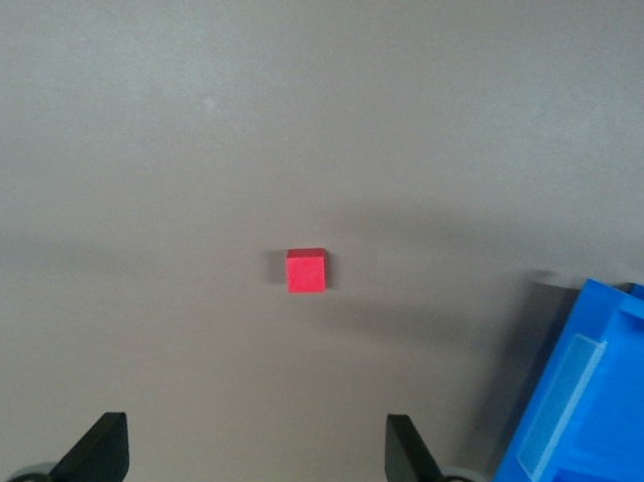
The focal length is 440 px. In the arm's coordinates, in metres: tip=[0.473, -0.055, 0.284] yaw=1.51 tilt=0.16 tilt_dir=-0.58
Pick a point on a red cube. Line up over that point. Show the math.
Red cube: pixel (306, 263)
Going straight down, the gripper lands at: (295, 281)
Error right in the image ≈ 0.010 m
Error up in the image ≈ 0.018 m
Image right, in the arm's axes = (cos(yaw), sin(yaw)) = (cos(1.51), sin(1.51)) = (0.061, 0.998)
Image up, in the arm's axes = (-sin(yaw), cos(yaw)) = (-0.998, 0.061)
Move = error right × image right + error up × image up = 0.010 × (0.061, 0.998) + 0.018 × (-0.998, 0.061) = (-0.017, 0.011) m
Target = tip + move = (0.473, -0.055) + (-0.017, 0.011) = (0.456, -0.044) m
Distance to move = √((-0.017)² + 0.011²) = 0.02025 m
Lined up before moving (within 0.02 m)? 0.02025 ≥ 0.02, so no
